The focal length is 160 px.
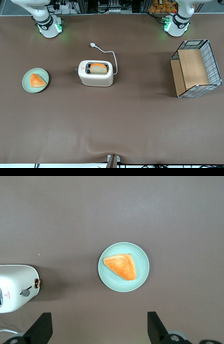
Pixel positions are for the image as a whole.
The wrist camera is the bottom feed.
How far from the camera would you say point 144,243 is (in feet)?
2.117

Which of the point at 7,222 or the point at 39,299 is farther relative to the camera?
the point at 39,299

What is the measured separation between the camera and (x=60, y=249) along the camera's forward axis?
0.651m

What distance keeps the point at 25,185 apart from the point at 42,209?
0.106m

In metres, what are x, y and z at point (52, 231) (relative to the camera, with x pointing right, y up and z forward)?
(-0.234, 0.114, 0.638)

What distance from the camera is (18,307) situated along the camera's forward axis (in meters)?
0.538

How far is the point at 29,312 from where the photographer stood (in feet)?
2.304

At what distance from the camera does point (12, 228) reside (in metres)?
0.636

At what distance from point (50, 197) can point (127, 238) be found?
338 mm

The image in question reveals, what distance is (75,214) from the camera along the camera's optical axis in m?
0.625

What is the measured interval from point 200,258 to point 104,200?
449 mm

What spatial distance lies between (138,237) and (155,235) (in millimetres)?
68

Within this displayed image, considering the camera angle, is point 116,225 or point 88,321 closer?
point 116,225

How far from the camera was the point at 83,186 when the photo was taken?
606 mm

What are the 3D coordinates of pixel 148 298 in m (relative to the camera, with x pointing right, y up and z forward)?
(0.152, -0.163, 0.688)

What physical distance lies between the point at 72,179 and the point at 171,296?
61.7 centimetres

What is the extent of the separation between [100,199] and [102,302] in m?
0.420

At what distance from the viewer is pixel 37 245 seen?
64.8cm

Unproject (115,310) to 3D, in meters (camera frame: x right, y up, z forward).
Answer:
(0.017, -0.217, 0.699)

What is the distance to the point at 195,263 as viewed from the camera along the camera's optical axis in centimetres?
65.9

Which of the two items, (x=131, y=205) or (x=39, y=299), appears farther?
(x=39, y=299)
